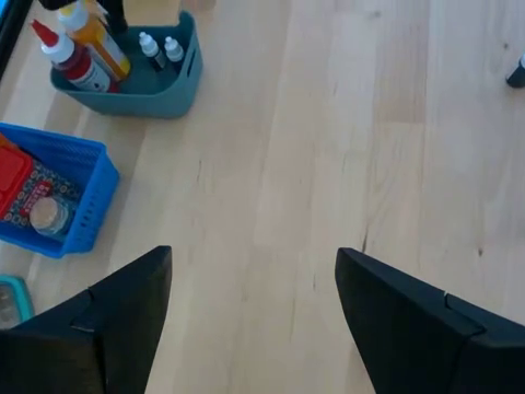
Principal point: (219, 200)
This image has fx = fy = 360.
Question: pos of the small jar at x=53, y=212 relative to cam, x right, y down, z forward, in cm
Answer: [-15.2, 1.1, 32.1]

